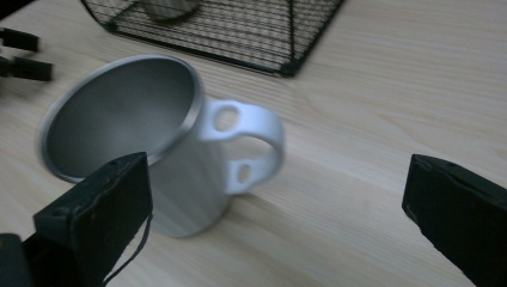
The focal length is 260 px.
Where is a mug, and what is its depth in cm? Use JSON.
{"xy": [140, 138], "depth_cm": 17.2}
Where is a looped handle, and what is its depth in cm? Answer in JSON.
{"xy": [246, 145], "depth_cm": 23.4}
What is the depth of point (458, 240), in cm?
6.7
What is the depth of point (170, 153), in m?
0.115
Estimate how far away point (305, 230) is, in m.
0.184
